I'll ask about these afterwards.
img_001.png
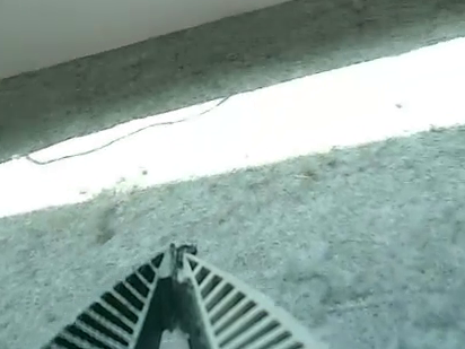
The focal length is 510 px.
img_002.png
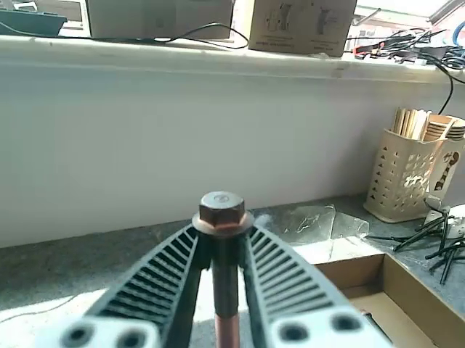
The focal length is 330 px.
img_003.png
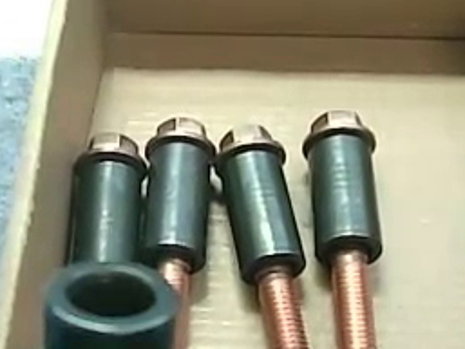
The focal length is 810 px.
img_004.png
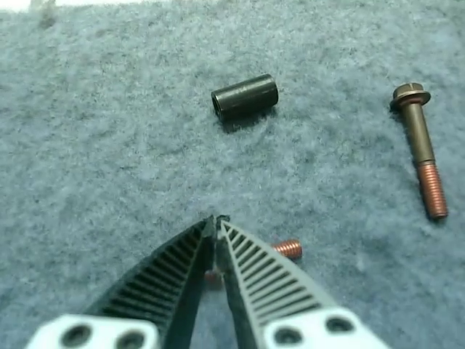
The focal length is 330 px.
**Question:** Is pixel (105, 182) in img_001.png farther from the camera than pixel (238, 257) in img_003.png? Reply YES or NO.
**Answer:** YES

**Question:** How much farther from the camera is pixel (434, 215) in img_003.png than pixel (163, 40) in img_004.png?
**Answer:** 34 millimetres

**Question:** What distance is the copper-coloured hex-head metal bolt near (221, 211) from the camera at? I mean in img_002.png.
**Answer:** around 108 millimetres

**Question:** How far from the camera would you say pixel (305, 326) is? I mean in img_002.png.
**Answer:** around 72 millimetres

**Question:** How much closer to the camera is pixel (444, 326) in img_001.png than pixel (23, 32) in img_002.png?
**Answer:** 155 millimetres

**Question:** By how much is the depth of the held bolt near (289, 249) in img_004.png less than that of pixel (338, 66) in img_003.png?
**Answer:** 121 millimetres

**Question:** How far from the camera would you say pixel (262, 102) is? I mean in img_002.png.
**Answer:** around 516 millimetres

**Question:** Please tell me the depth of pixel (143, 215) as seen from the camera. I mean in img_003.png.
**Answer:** around 225 millimetres

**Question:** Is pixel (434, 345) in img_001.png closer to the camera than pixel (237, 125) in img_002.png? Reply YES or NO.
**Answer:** YES

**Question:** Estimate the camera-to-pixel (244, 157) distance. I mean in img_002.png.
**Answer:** around 549 millimetres

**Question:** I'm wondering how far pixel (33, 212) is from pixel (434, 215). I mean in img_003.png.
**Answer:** around 121 millimetres

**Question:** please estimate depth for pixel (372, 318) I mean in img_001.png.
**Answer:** around 218 millimetres

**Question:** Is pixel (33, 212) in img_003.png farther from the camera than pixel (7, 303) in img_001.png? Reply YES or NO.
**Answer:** NO

